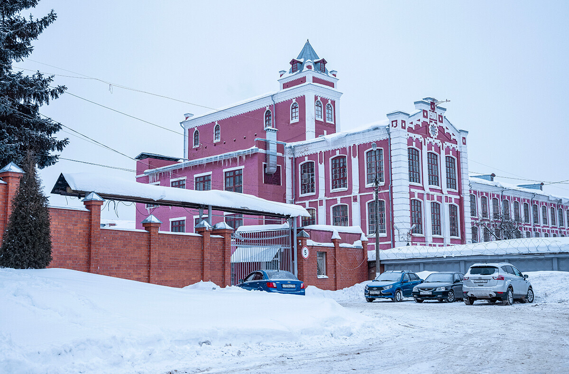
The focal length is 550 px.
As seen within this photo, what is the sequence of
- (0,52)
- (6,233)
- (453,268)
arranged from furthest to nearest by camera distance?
1. (453,268)
2. (0,52)
3. (6,233)

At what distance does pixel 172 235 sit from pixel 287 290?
4666mm

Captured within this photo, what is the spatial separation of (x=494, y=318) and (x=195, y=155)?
131 ft

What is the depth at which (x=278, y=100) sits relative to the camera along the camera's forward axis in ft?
156

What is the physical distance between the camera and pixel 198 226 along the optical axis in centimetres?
2144

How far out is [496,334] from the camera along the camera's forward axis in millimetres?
12047

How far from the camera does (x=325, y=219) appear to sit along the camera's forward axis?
40250 mm

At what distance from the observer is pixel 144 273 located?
18781 mm

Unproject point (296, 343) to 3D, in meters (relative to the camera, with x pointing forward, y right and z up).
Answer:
(10.75, 0.23, -3.04)

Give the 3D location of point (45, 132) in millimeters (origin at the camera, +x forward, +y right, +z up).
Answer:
(24641, -10643, 2437)

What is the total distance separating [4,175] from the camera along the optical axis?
48.5 ft

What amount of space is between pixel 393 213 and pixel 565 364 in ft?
93.6

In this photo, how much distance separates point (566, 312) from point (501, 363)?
430 inches

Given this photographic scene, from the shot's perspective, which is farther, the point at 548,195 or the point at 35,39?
the point at 548,195

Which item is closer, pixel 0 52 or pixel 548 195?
pixel 0 52

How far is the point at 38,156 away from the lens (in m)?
24.0

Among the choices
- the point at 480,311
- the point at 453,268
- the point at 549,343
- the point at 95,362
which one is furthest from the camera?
the point at 453,268

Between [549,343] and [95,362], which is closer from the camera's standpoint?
[95,362]

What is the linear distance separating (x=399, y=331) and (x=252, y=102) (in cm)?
3829

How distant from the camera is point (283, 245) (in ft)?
86.9

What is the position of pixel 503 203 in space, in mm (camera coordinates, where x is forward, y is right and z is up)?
(54875, 21728, -1668)

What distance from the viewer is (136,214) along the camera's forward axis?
47.2 m

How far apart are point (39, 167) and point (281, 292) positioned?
12613 mm
